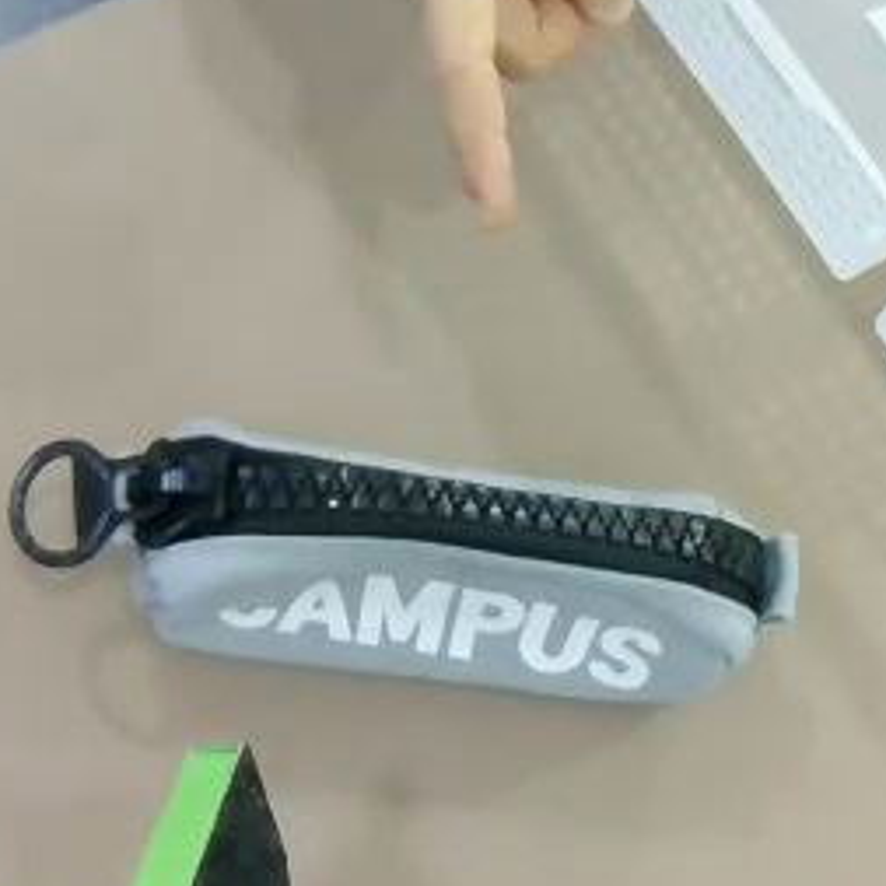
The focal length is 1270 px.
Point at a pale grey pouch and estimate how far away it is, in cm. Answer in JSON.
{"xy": [281, 551], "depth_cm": 36.4}
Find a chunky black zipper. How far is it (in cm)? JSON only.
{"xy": [194, 488], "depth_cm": 36.6}
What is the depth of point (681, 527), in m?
0.39
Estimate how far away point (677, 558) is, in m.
0.39
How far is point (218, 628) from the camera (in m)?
0.40
